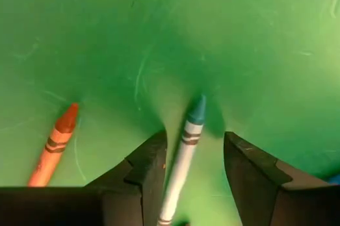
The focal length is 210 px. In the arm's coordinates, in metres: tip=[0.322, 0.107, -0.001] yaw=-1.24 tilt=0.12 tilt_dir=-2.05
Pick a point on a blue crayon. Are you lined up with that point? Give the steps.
Blue crayon: pixel (183, 155)
Where the gripper would land: (199, 143)
Gap right in the image: about -0.009 m
Gap up in the image: about -0.003 m
Image right, in the arm's axes = (cos(yaw), sin(yaw)) = (cos(-1.24), sin(-1.24)) = (0.325, -0.946)
Image up, in the arm's axes = (-sin(yaw), cos(yaw)) = (0.946, 0.325)
Move = gap right * image right + gap up * image up = -0.009 * (0.325, -0.946) + (-0.003) * (0.946, 0.325) = (-0.006, 0.008) m
Goal = tip + move = (0.322, 0.107) + (-0.006, 0.008) = (0.316, 0.115) m
Length of the move = sqrt((-0.006)^2 + 0.008^2) = 0.010 m
Lined up (within 0.02 m)? 0.010 < 0.02, so yes
